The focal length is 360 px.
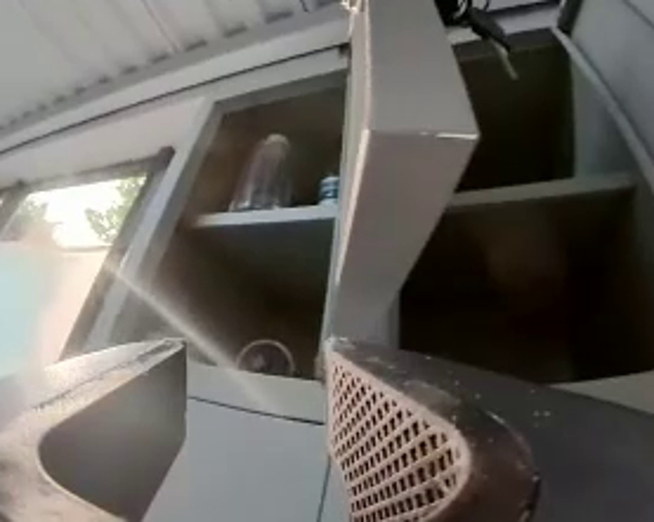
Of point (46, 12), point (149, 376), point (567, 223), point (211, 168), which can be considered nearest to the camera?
point (149, 376)

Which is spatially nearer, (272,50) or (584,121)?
(584,121)

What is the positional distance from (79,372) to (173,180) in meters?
0.439

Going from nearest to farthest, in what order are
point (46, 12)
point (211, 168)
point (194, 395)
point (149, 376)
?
point (149, 376) < point (194, 395) < point (211, 168) < point (46, 12)

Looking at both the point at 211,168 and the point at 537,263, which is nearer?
the point at 537,263

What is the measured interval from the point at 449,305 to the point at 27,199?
2.916m

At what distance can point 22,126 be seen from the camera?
1846 mm

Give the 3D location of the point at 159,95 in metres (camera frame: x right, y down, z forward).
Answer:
(-0.831, -0.803, 1.512)

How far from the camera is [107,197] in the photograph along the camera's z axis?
1820 millimetres

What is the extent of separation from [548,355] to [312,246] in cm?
37.6

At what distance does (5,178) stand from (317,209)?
3219 mm

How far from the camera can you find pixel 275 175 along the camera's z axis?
534 mm

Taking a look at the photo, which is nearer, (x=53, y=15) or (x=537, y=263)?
(x=537, y=263)

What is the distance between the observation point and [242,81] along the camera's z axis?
135.9 cm

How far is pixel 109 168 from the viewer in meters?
1.903

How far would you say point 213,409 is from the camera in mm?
292

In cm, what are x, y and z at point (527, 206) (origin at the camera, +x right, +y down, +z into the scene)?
(21.3, -4.8, 36.4)

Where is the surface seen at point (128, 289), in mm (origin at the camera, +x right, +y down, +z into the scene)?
(-229, 42, 386)

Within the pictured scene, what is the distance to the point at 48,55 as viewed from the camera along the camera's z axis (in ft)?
4.796

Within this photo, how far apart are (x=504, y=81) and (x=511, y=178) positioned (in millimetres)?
196

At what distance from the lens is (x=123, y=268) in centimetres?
40.6

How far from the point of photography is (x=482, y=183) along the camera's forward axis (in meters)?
0.619

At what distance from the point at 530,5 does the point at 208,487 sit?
1575 millimetres
